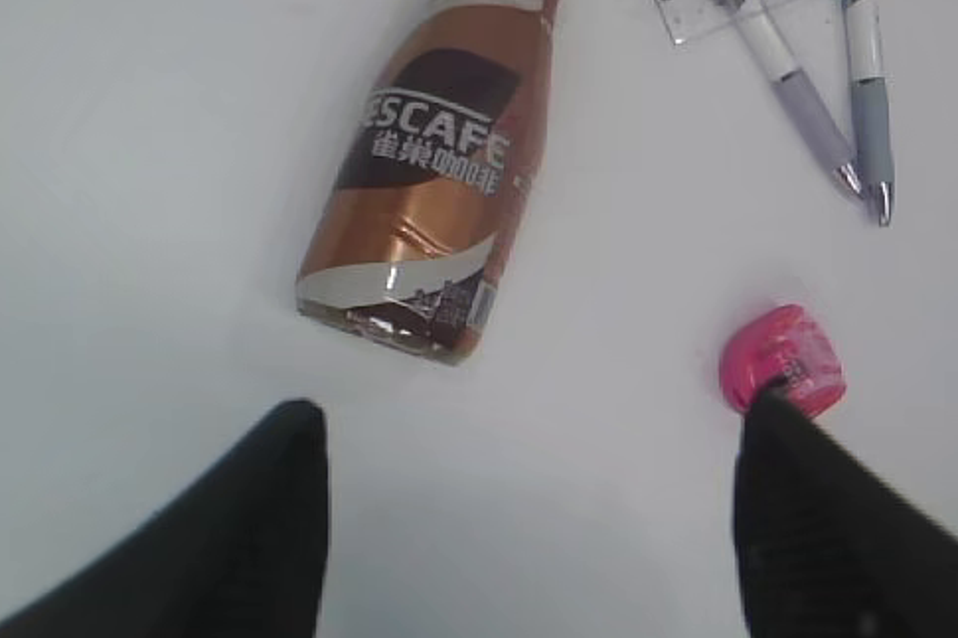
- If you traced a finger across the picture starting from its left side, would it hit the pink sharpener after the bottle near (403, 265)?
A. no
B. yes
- B.
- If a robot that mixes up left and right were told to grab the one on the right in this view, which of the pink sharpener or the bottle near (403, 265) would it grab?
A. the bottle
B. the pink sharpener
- A.
